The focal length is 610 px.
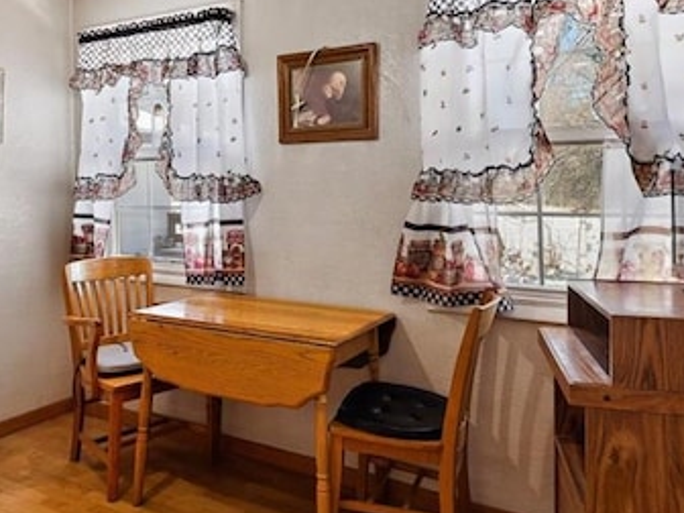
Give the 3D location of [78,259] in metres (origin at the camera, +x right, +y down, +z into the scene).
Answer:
(-1.40, 0.01, 3.09)

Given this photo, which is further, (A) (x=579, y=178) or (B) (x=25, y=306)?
(B) (x=25, y=306)

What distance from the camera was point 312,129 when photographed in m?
2.54

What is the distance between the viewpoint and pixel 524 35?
2.12 m

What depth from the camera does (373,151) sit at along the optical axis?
8.05ft

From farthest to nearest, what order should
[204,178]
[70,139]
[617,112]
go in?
[70,139] → [204,178] → [617,112]

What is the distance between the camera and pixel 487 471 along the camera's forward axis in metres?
2.38

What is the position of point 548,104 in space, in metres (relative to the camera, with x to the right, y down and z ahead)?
(0.73, -0.55, 2.22)

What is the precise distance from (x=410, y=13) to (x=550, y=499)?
6.09 feet

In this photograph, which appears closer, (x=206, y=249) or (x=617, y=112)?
(x=617, y=112)

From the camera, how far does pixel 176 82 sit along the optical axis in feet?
9.04

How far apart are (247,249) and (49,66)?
60.9 inches

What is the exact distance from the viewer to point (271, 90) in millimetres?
2637

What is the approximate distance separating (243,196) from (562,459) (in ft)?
5.18

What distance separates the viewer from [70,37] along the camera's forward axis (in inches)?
124

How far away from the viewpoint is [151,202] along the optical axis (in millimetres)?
3136

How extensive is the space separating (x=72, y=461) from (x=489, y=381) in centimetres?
187

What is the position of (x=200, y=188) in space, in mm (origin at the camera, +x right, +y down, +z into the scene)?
(-659, -317, 2714)

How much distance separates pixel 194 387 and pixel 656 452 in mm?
1457

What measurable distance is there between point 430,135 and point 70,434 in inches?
90.4

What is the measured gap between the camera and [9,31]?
111 inches

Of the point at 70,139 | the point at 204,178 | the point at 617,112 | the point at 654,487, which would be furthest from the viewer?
the point at 70,139

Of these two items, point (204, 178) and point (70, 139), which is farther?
point (70, 139)
